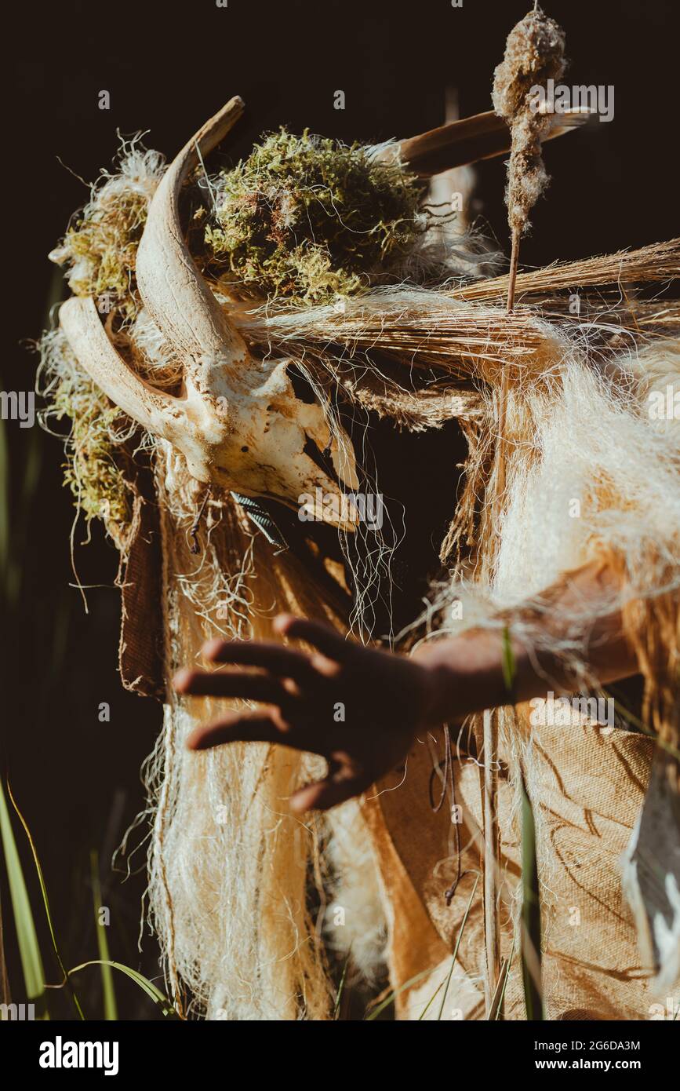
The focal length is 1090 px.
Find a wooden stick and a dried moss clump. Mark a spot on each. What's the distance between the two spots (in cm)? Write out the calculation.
Wooden stick: pixel (470, 141), depth ≈ 81.7 cm
Dried moss clump: pixel (312, 218), depth ≈ 74.5 cm
Difference in the image plane ≈ 14.1 cm
Depth difference = 81.7 − 74.5 = 7.2 cm
Distance = √(difference in the image plane² + depth difference²) = √(14.1² + 7.2²) = 15.8 cm
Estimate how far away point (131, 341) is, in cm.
79.8
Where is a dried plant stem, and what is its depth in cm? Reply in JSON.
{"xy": [489, 713], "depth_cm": 75.3}
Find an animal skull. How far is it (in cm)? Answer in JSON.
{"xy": [216, 364], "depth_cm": 72.3}
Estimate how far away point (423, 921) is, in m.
0.908
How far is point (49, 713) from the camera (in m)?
1.100
